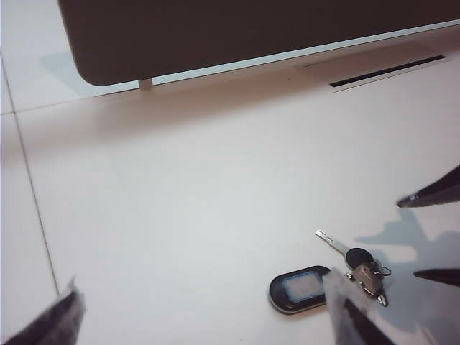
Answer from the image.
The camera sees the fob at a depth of 12.0 inches.
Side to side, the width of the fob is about 1.4 inches.
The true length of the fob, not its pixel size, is 2.1 inches.
